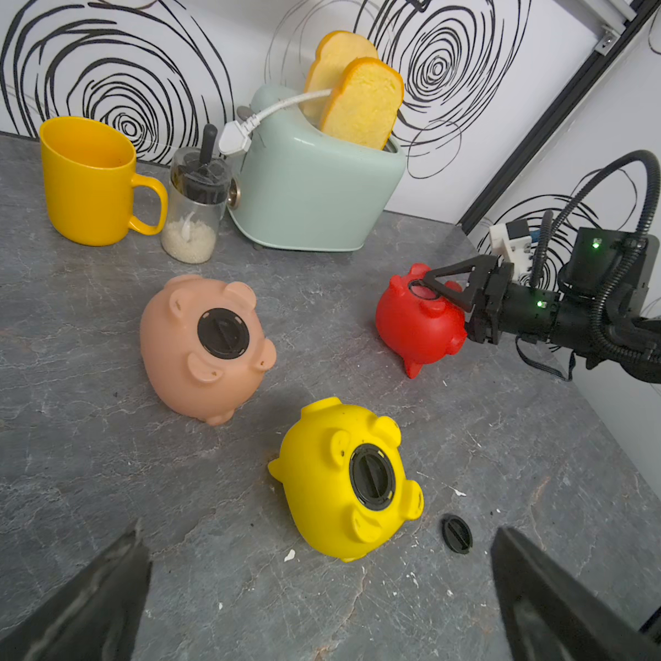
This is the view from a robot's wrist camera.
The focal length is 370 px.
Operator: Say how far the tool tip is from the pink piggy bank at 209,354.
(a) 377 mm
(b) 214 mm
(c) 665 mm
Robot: b
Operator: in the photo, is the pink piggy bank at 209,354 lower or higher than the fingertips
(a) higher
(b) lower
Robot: a
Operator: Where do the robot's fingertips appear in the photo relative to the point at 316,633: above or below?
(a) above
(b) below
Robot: a
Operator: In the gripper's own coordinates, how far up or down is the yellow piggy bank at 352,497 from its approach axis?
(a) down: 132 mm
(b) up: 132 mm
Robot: a
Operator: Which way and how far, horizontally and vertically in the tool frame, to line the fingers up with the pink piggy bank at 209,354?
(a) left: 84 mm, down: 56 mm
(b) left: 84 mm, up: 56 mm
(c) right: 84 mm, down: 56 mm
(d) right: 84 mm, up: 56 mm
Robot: a
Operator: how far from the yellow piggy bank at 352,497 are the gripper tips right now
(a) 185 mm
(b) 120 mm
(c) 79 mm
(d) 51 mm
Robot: a
